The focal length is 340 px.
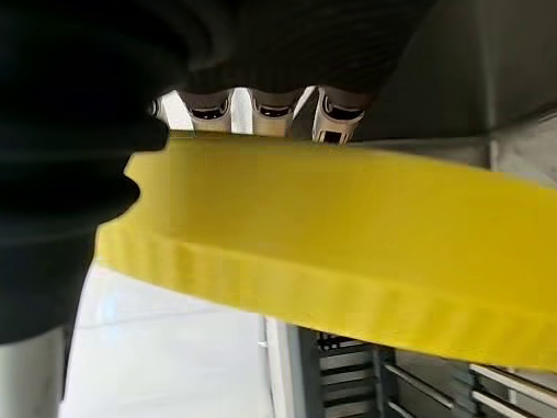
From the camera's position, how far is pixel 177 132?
0.09 metres

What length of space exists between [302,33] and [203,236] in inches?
1.92

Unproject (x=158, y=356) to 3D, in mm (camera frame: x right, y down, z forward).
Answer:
(-163, 200, 442)

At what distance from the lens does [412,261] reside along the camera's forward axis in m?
0.09

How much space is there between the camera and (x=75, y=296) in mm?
57

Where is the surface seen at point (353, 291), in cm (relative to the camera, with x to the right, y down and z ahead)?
(2.0, 2.2, 9.4)

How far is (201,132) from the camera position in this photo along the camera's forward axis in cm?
9.2

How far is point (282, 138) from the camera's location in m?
0.09

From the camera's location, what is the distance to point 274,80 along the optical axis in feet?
0.29

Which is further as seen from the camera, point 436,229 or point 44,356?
point 436,229

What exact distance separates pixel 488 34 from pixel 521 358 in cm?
15.5

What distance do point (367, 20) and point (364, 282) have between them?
0.06m

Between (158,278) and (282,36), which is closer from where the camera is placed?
(282,36)

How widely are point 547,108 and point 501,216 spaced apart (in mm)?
250

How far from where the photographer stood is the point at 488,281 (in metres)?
0.09

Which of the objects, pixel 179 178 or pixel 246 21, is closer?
pixel 246 21

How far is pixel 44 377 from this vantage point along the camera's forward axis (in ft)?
0.17

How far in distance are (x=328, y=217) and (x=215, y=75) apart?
0.142 feet

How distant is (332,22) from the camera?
68mm

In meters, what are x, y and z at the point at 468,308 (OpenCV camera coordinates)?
(0.045, 0.024, 0.088)
